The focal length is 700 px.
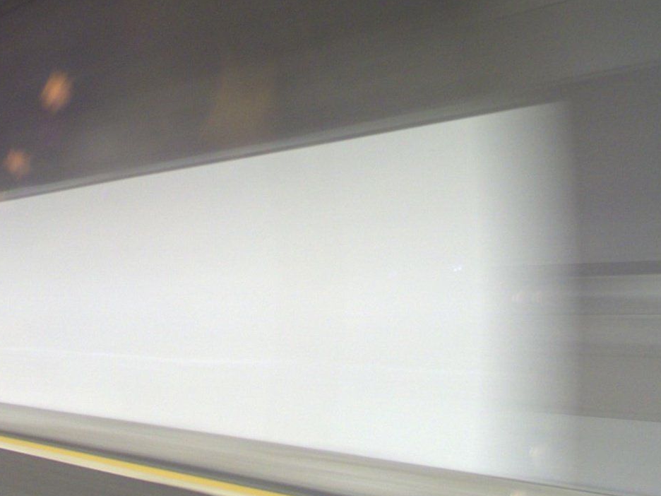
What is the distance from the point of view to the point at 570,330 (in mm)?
6183

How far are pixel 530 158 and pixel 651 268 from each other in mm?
1226

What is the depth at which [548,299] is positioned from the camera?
247 inches

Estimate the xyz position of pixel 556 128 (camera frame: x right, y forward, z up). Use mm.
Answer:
(1753, 6174, 920)

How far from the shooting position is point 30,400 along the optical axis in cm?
939

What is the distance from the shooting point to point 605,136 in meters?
6.03

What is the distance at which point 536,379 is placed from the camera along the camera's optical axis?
20.5 feet

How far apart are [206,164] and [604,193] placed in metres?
3.99

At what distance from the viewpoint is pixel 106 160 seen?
863 centimetres

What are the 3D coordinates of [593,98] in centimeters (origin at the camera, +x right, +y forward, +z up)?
(196, 600, 110)

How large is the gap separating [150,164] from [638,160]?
5.08 meters

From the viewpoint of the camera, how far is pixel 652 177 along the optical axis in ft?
19.4

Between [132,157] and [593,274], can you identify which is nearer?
[593,274]

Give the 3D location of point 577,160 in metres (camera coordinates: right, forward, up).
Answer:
(1.90, 6.13, 0.66)

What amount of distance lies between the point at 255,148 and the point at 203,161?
76 centimetres

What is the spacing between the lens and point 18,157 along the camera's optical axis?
9410mm

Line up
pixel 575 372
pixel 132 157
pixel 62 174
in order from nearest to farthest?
pixel 575 372
pixel 132 157
pixel 62 174

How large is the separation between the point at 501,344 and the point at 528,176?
140 cm

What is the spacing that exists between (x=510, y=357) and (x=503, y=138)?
180 centimetres

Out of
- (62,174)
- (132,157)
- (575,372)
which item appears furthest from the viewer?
(62,174)

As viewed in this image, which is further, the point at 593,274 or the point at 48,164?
the point at 48,164

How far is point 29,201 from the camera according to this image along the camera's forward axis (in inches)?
378
